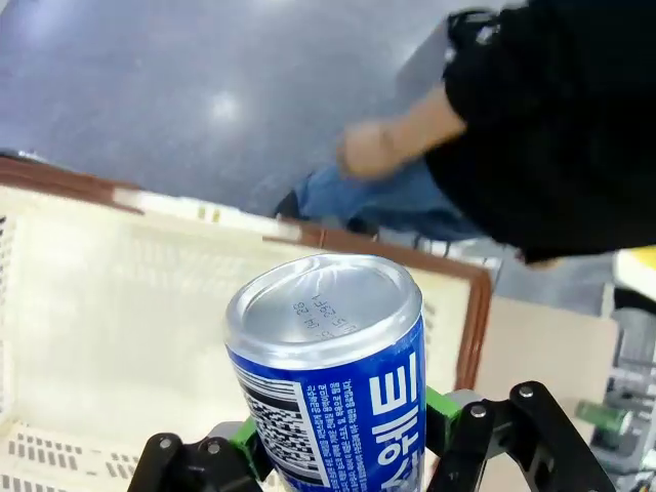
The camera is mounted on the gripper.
When point 180,119 and point 123,328 are compared by distance to the camera, the closer is point 123,328.
When the Shopping basket at pixel 124,309 and the blue can at pixel 333,390 are compared by distance to the camera, the closer is the blue can.
When point 301,333 and point 91,28 are compared by distance to the camera, the closer is point 301,333.
When point 277,328 and point 181,82 are compared by distance to the camera, the closer is point 277,328.
From the look of it, point 133,92 is 99 cm from the camera.
Going straight from the Shopping basket at pixel 124,309 to the blue can at pixel 333,390 covers 32 cm.
